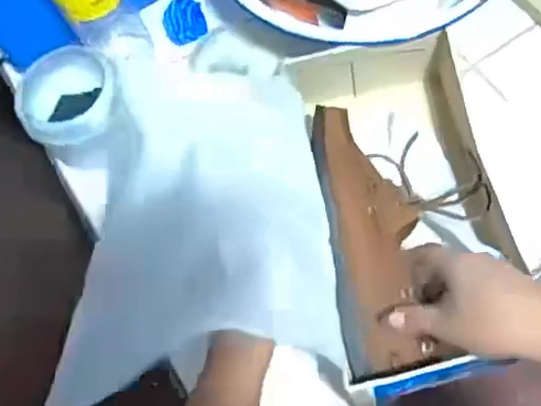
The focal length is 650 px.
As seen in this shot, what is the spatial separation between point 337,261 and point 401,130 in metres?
0.173

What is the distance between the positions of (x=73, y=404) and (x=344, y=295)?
195 mm

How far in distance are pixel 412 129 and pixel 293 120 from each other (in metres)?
0.136

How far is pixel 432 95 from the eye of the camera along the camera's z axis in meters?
0.621

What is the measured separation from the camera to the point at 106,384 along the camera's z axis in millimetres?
457

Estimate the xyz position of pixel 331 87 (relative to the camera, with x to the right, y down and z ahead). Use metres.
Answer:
(0.061, -0.114, 0.636)

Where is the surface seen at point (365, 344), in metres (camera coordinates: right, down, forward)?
(0.074, 0.107, 0.500)

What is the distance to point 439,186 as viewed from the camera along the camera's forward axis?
1.924 feet

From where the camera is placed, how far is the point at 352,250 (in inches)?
20.05

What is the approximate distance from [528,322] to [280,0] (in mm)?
402

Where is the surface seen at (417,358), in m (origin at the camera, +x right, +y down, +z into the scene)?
(0.113, 0.118, 0.494)

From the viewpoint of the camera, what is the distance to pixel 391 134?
62.2 cm

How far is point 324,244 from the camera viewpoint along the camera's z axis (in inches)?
20.13

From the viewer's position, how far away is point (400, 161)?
61.6 centimetres

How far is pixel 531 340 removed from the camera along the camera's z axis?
39.7cm

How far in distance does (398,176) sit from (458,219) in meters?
0.079

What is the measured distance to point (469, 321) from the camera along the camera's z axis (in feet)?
1.373
